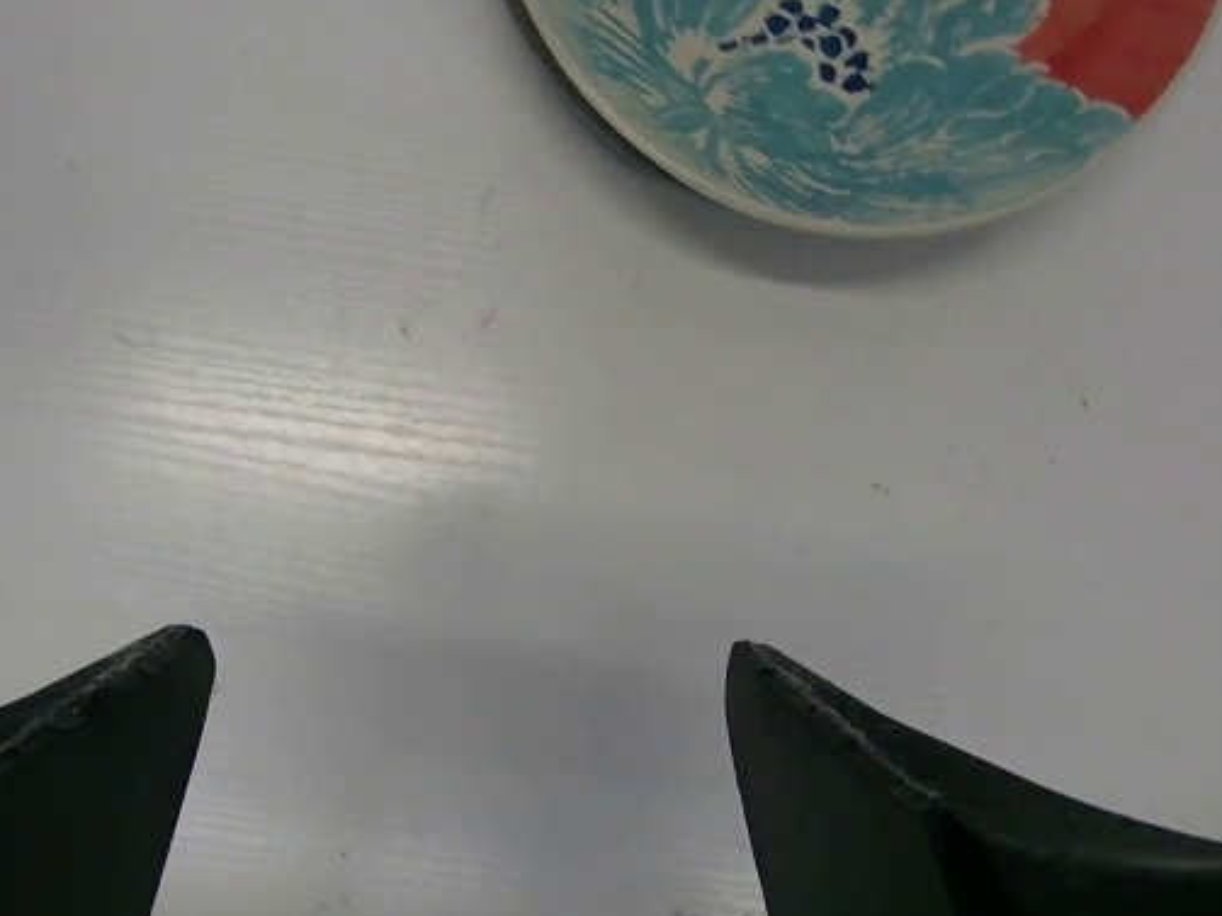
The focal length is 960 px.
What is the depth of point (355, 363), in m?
0.306
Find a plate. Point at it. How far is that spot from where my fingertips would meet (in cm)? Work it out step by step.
Where the fingertips would meet: pixel (461, 657), depth ≈ 14.9 cm
Plate: pixel (870, 98), depth ≈ 27.7 cm
Forward = object depth - fingertip depth = 27.7 - 14.9 = 12.8 cm
Right of the fingertips ≈ 11.5 cm
Down from the fingertips ≈ -14.9 cm
Total distance = √(forward² + right² + down²) = √(12.8² + 11.5² + (-14.9)²) = 22.8 cm
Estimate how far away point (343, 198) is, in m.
0.303
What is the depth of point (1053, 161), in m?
0.269
